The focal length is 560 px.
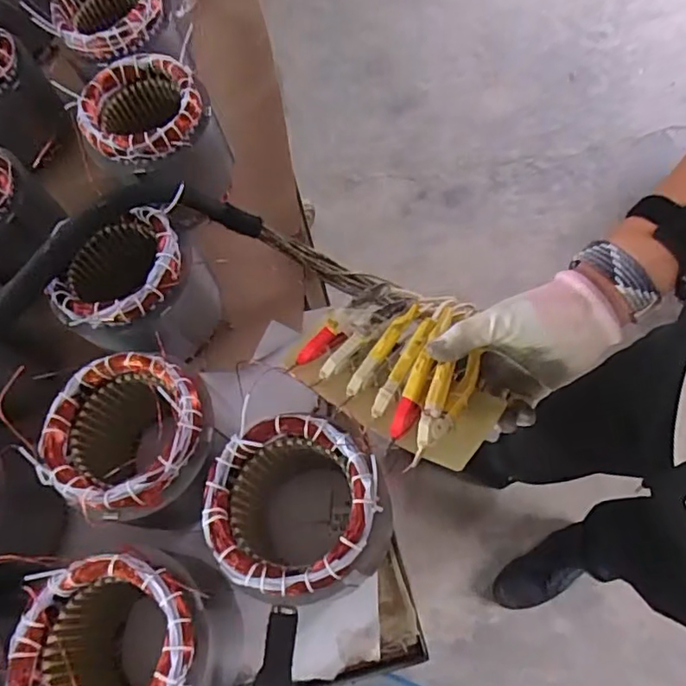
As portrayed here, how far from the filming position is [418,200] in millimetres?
1871

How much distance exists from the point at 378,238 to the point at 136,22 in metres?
1.161

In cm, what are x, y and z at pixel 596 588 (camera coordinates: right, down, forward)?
(57.3, 55.6, 127.5)

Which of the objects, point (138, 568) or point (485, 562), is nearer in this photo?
point (138, 568)

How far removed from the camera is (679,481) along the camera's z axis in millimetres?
427

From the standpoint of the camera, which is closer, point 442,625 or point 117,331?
point 117,331

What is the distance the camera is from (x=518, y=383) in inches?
18.66

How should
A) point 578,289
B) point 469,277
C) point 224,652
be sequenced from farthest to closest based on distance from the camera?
point 469,277 → point 224,652 → point 578,289

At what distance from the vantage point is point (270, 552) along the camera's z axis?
59.0cm

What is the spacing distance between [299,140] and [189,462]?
5.321 ft

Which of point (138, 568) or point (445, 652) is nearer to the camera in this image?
point (138, 568)

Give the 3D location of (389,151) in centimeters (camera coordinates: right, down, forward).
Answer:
(15.8, -65.6, 193.4)

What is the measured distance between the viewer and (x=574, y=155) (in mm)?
1852

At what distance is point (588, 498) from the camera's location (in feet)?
4.287

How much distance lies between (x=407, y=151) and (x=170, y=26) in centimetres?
127.4

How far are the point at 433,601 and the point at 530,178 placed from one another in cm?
132.4

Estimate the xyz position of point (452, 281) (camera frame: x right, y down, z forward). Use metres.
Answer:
(0.343, -0.194, 1.769)

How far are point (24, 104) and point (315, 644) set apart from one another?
0.789m

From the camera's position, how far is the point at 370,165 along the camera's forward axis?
1.924m

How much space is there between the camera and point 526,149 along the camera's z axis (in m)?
1.900

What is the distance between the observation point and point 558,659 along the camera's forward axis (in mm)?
1246

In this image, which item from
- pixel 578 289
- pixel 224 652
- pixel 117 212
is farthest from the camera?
pixel 117 212

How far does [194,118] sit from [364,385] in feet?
1.361
